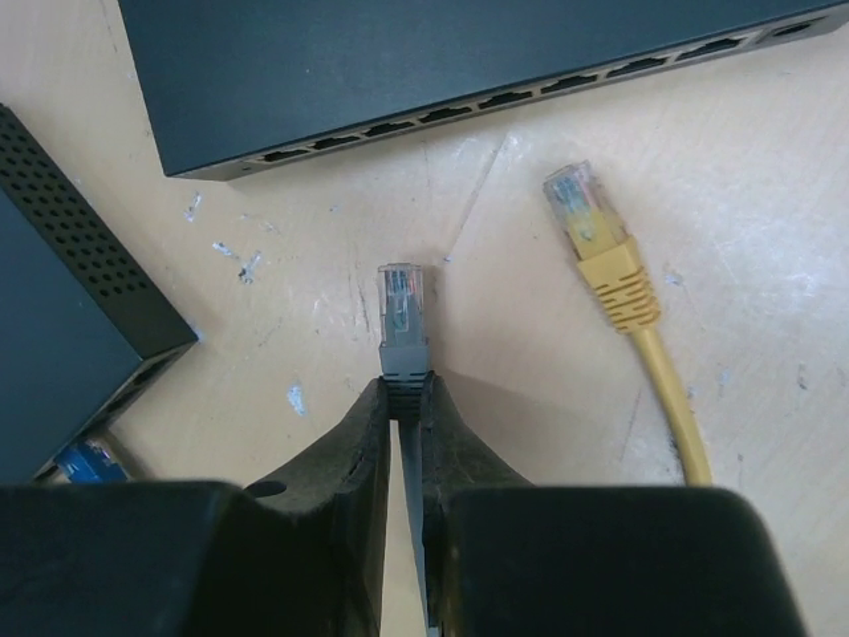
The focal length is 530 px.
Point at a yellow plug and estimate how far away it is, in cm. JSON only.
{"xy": [612, 266], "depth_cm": 12.8}
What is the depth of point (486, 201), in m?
0.141
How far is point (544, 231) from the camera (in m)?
0.139
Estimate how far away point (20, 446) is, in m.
0.165
